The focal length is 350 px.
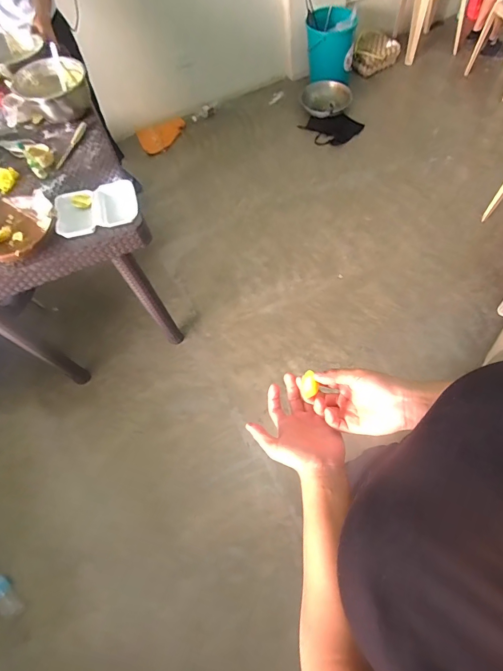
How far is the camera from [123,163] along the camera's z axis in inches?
78.43

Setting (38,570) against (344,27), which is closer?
(38,570)

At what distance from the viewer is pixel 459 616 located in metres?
0.146

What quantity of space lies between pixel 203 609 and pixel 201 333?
1.040 metres

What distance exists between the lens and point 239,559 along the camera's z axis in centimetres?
112.6

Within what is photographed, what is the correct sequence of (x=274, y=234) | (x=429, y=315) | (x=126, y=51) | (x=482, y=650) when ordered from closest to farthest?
(x=482, y=650), (x=429, y=315), (x=274, y=234), (x=126, y=51)

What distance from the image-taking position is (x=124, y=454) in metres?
1.387

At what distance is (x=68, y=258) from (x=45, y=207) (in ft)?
0.452

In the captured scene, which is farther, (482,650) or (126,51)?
(126,51)

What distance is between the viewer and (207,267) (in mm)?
1763

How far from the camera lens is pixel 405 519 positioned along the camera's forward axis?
20.6 centimetres

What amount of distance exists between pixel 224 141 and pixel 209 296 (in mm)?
1013

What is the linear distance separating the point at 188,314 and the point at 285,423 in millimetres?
1254

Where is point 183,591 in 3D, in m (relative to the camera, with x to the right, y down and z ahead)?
(-0.215, 0.848, 1.096)

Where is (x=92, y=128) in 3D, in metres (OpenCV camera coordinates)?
(-0.464, -0.612, 1.296)

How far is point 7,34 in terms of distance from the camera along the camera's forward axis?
1.387 metres

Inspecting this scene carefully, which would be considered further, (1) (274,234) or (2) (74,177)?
(1) (274,234)

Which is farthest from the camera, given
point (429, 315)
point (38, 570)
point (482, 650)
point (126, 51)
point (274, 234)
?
point (126, 51)

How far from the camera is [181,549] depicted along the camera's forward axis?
1.172 meters

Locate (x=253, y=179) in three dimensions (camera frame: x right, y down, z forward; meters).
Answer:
(0.044, -0.755, 1.940)

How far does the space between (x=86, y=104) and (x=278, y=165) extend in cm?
89.4

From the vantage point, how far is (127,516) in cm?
125.4

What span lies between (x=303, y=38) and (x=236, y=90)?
1.422ft
